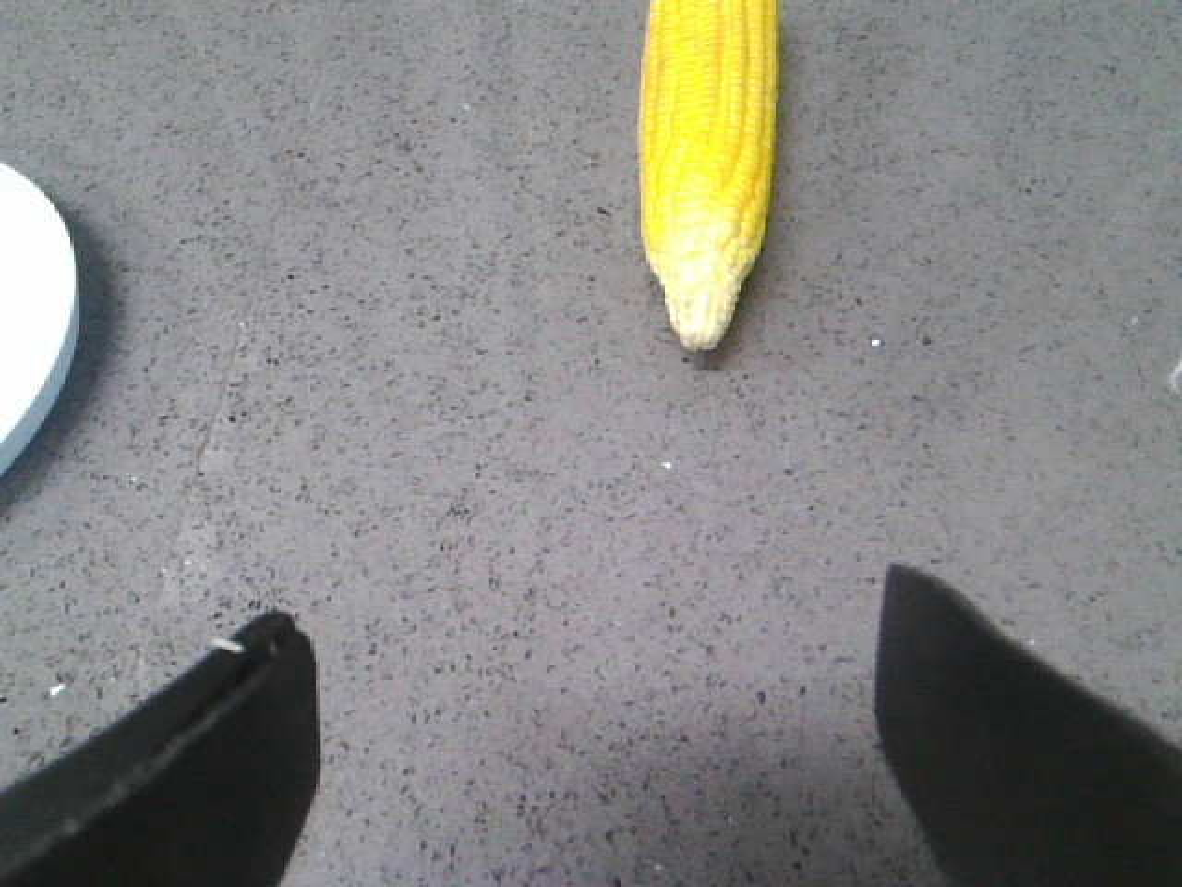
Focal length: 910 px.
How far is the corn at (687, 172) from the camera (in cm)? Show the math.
Real span ~ 4.4 cm
Edge pixels: (641, 170), (770, 177)
Apparent span = sqrt((770 - 641)**2 + (177 - 170)**2) = 129 px
Distance = focal length * real span / apparent span = 910 * 4.4 / 129 = 31.0 cm
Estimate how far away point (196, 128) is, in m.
0.372
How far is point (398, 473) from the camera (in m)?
0.289
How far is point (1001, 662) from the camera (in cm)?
9.3
